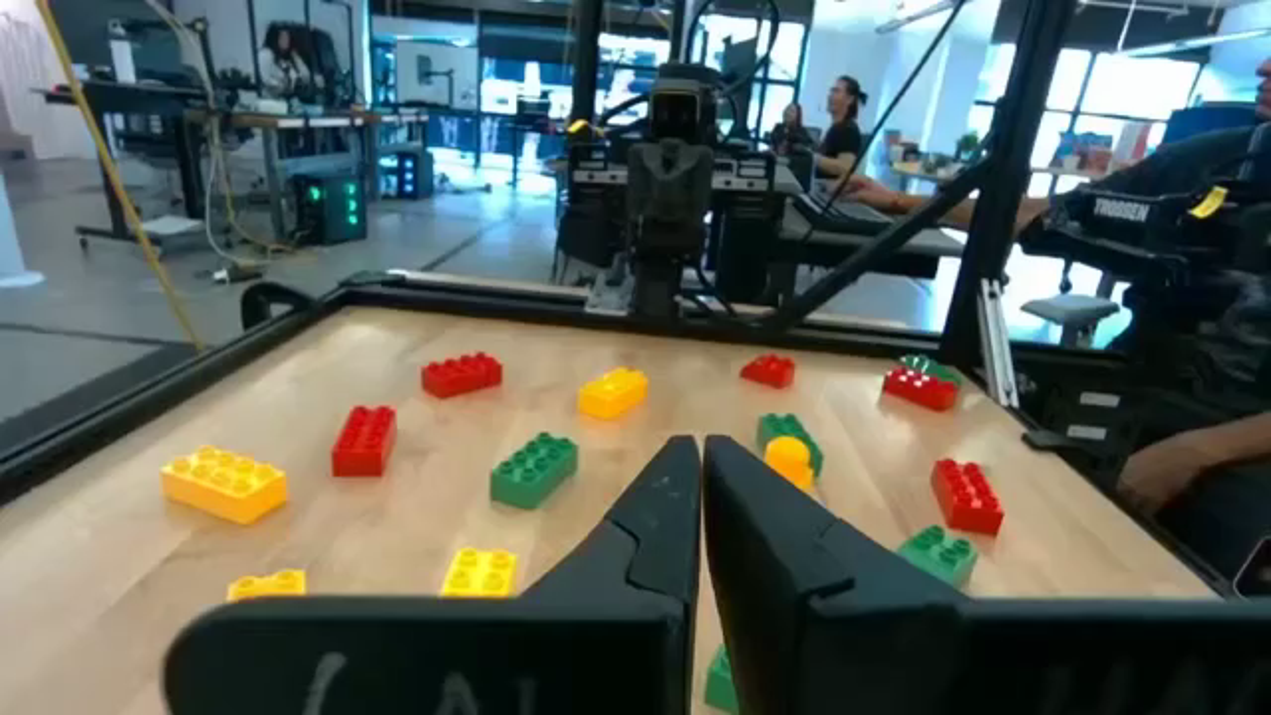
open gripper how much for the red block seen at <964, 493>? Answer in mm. It measures about 39mm.
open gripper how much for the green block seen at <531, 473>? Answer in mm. It measures about 35mm.
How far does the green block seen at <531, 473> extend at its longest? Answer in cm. Looks like 6.5cm.
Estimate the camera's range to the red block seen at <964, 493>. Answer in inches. I'd estimate 17.5in.
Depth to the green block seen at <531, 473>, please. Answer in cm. Somewhere near 42.0cm.
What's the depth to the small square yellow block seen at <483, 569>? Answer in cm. It's 32.6cm away.
